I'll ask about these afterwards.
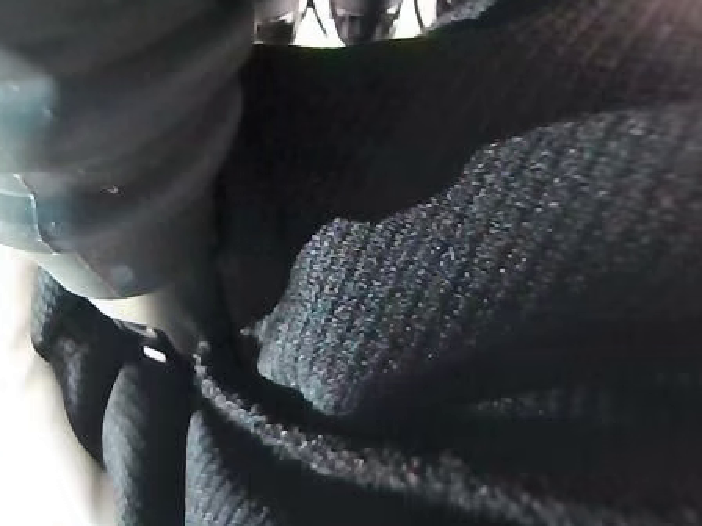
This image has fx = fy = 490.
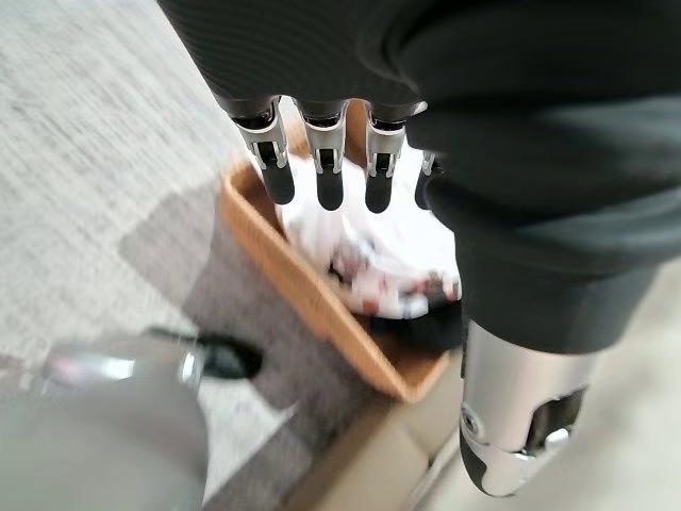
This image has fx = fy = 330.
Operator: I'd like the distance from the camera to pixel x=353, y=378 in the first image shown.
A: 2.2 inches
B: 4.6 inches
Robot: A
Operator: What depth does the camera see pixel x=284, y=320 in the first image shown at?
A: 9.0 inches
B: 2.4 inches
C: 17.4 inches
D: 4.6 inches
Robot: B
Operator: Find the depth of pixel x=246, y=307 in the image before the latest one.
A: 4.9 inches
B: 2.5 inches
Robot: B
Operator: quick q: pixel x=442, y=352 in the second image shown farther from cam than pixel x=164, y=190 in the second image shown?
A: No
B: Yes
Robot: A
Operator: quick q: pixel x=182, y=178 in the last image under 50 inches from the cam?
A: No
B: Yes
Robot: B
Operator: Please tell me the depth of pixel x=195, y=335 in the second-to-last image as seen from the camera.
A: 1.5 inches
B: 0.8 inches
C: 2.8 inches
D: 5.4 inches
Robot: C
